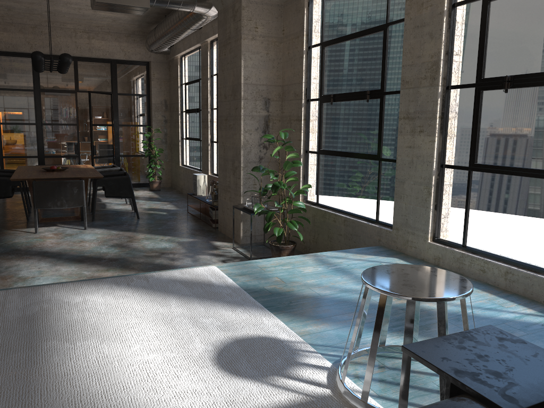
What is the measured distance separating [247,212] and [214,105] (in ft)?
13.2

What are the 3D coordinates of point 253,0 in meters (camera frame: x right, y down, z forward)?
(-0.24, -2.55, 5.90)

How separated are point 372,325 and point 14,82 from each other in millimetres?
10695

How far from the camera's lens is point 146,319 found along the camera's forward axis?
2.69 m

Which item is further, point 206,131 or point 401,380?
point 206,131

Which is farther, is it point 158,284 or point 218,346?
point 158,284

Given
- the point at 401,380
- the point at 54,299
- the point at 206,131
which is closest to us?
the point at 401,380

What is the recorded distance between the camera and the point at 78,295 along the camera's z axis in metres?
3.05

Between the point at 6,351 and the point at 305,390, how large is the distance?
4.75 ft

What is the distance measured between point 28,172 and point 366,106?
5.89 metres

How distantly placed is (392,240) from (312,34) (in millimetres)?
2734

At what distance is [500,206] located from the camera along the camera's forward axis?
3.39 m

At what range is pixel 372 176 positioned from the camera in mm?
4706

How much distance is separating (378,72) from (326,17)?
1.21 meters

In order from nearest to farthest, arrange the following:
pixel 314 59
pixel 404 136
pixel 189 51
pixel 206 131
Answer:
pixel 404 136 → pixel 314 59 → pixel 206 131 → pixel 189 51

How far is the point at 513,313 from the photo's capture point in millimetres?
2882

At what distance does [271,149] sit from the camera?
20.7 ft

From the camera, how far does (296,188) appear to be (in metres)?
6.03

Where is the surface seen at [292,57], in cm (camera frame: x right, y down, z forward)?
(26, -184, 591)

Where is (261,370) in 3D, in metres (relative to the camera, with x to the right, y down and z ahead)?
(-0.05, 0.76, 2.15)

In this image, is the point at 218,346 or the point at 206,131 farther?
the point at 206,131

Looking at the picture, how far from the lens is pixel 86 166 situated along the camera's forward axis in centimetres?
910

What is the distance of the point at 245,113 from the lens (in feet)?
20.0
